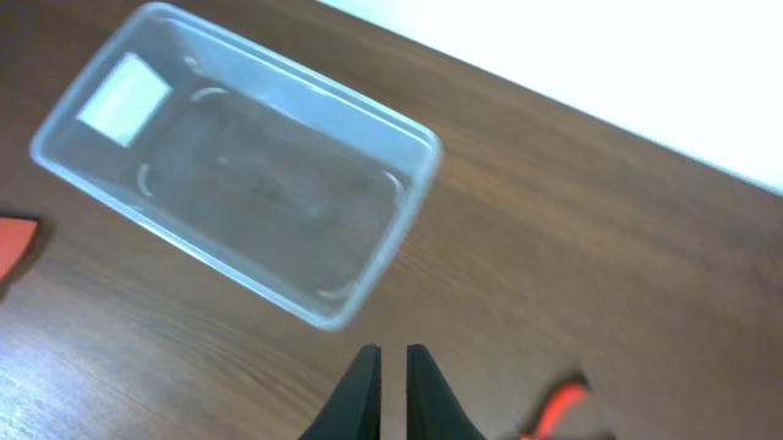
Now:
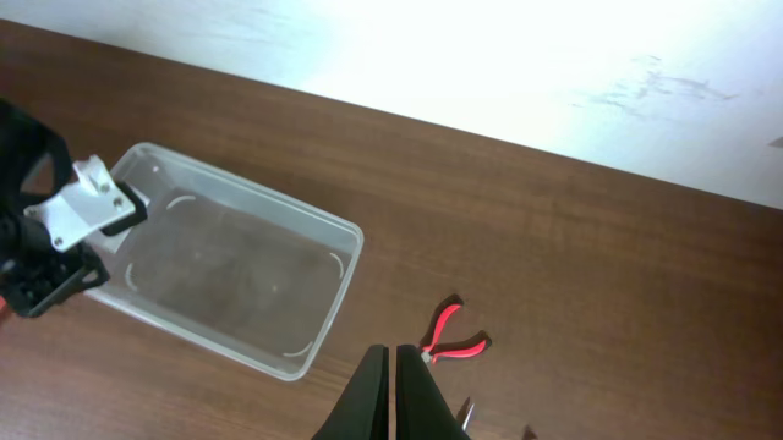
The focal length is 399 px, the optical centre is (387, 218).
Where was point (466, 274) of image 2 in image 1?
[600, 342]
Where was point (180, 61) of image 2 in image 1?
out of view
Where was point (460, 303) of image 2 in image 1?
[585, 383]
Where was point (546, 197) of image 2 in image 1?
[740, 249]
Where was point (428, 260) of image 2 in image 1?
[549, 311]
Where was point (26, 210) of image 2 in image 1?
out of view
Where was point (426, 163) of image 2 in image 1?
[567, 167]
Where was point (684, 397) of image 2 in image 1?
out of view
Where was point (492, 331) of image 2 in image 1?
[625, 434]
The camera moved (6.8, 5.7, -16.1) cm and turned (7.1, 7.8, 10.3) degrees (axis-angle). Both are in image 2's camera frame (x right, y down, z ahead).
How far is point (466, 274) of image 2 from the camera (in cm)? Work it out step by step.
Same point in image 1: (600, 342)
Lens distortion: small
Corrected for the turn = (600, 342) rotated by (-7.1, -7.8, -10.3) degrees = (564, 353)
Parallax in x = 564 - 466 = 98 px
Pixels from centre = 564 - 387 = 177 px
Depth = (focal length * move right - pixels from centre * move ahead) / parallax = (399 * 6.8 - 177 * (-16.1)) / 98 = (2713.2 - (-2849.7)) / 98 = 5562.9 / 98 = 56.8 cm
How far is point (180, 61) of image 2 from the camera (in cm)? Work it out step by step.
Same point in image 1: out of view, so can't triangulate
Depth ≈ 67.1 cm
